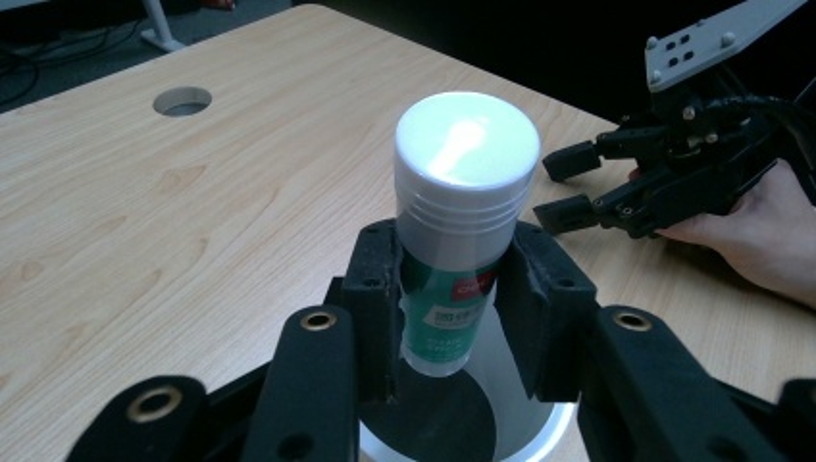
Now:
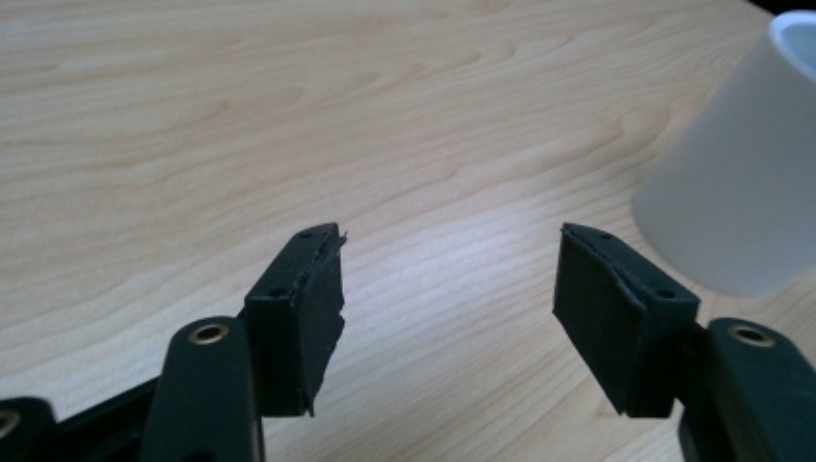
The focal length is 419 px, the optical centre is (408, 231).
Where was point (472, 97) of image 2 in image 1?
[145, 352]
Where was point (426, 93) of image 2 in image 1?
[81, 375]
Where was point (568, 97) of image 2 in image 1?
[269, 291]
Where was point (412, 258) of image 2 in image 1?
out of view
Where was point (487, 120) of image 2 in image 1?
hidden
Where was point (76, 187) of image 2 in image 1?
out of view
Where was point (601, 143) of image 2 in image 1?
hidden
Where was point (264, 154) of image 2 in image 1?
out of view
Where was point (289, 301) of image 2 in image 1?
on the gripper
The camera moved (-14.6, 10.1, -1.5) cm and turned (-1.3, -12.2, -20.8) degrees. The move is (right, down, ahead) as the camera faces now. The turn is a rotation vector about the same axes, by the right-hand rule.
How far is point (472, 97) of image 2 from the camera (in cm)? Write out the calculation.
Match in image 1: (145, 352)
Lens distortion: small
With the camera's turn undone = (145, 352) rotated by (1.3, 12.2, 20.8) degrees = (235, 255)
Parallax in x = 235 - 472 = -237 px
Pixels from centre = 235 - 408 = -173 px
Depth = (focal length * move right - pixels from centre * move ahead) / parallax = (419 * (-14.6) - (-173) * (-1.5)) / (-237) = (-6117.4 - 259.5) / (-237) = -6376.9 / (-237) = 26.9 cm
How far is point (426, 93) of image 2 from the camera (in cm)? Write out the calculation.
Match in image 1: (81, 375)
Lens distortion: small
With the camera's turn undone = (81, 375) rotated by (1.3, 12.2, 20.8) degrees = (183, 253)
Parallax in x = 183 - 426 = -243 px
Pixels from centre = 183 - 408 = -225 px
Depth = (focal length * move right - pixels from centre * move ahead) / parallax = (419 * (-14.6) - (-225) * (-1.5)) / (-243) = (-6117.4 - 337.5) / (-243) = -6454.9 / (-243) = 26.6 cm
